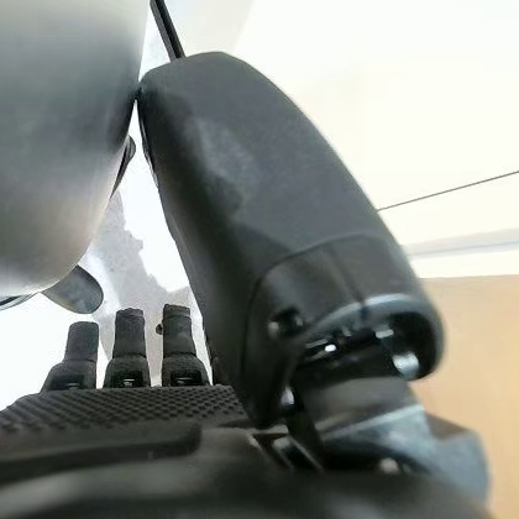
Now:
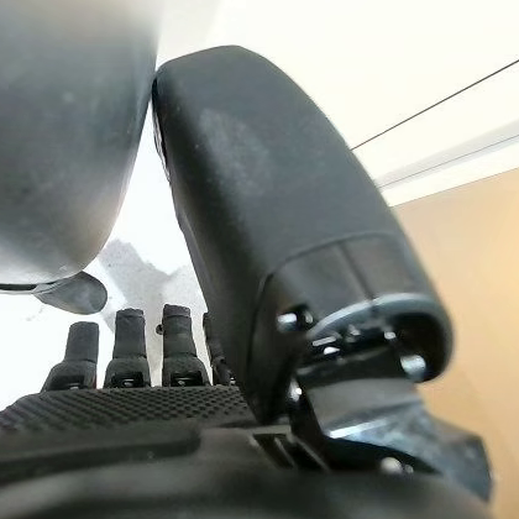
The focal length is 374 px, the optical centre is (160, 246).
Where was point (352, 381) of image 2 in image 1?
on the gripper
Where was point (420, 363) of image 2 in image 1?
on the gripper
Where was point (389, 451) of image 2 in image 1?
on the gripper
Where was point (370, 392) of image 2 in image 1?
on the gripper
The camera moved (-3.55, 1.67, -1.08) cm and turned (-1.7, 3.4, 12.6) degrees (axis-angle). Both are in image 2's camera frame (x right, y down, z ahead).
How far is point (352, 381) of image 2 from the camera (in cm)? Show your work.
Same point in image 1: it moves with the camera, so can't triangulate
Estimated depth ≈ 4.7 cm
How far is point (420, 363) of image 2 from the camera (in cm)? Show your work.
Same point in image 1: it moves with the camera, so can't triangulate
Estimated depth ≈ 5.1 cm
